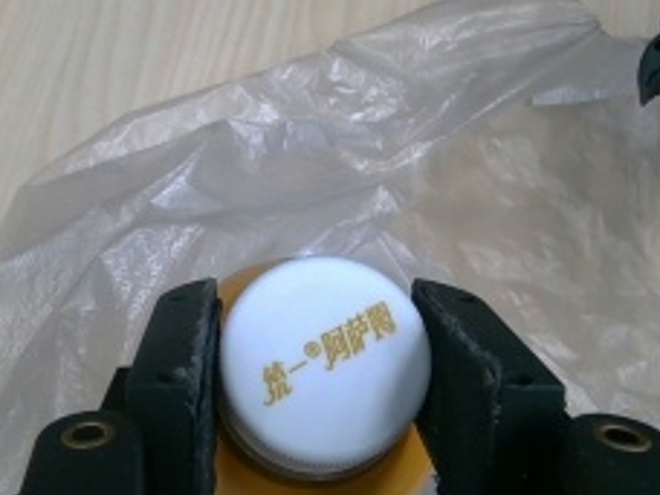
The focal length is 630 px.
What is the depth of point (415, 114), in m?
0.261
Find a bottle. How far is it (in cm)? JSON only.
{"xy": [322, 464], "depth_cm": 8.8}
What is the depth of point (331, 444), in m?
0.088
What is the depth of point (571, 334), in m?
0.252
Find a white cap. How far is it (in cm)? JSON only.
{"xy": [325, 351], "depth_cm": 9.1}
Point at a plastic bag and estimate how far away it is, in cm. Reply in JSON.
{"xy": [438, 154], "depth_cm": 27.5}
